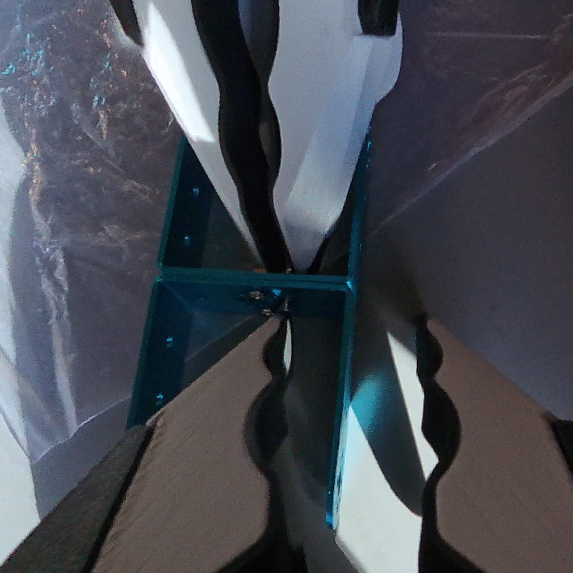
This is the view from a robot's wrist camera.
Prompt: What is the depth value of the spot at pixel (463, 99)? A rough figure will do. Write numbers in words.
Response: eighteen centimetres

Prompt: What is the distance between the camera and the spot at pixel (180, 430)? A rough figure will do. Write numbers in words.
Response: nine centimetres

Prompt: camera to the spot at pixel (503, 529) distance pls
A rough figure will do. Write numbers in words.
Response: six centimetres

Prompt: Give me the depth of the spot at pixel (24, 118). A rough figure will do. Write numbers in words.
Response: twenty-one centimetres

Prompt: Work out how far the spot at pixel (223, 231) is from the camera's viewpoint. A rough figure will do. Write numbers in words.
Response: eighteen centimetres

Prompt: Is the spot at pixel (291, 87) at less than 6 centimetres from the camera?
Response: no

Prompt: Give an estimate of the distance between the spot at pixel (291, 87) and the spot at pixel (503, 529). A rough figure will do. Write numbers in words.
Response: ten centimetres

